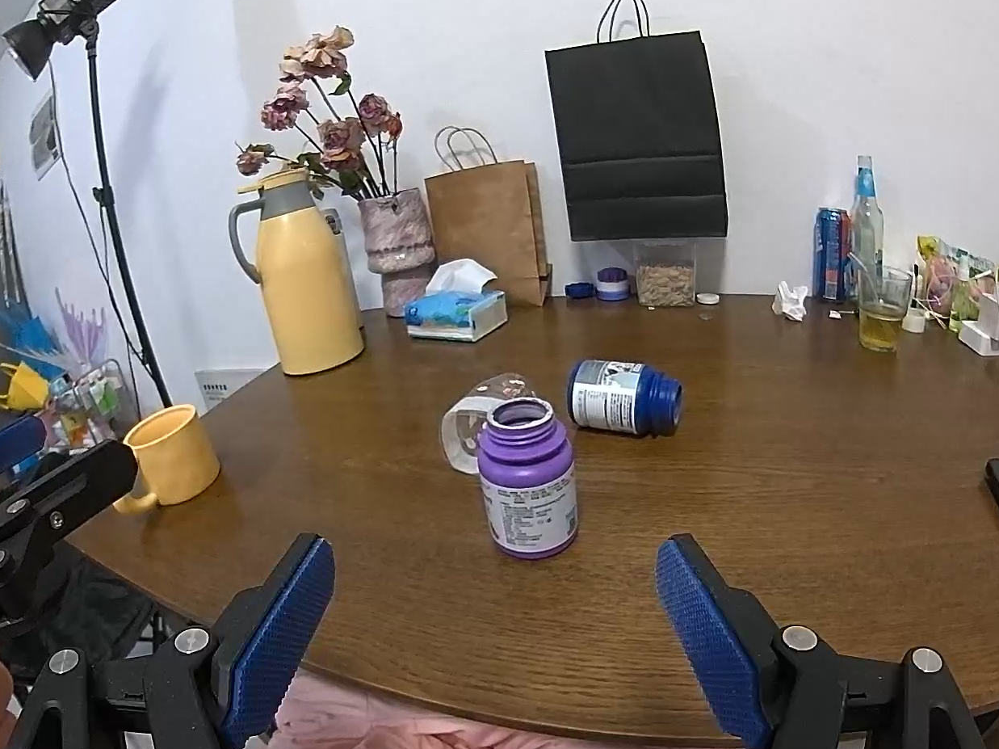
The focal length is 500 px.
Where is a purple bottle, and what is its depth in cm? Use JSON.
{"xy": [523, 454], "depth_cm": 29.8}
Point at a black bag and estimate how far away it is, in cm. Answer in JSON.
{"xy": [635, 115], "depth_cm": 63.2}
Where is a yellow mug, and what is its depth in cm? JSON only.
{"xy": [169, 443], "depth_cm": 42.5}
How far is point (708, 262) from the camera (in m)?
0.811
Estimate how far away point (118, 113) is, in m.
1.038
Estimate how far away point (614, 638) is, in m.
0.259
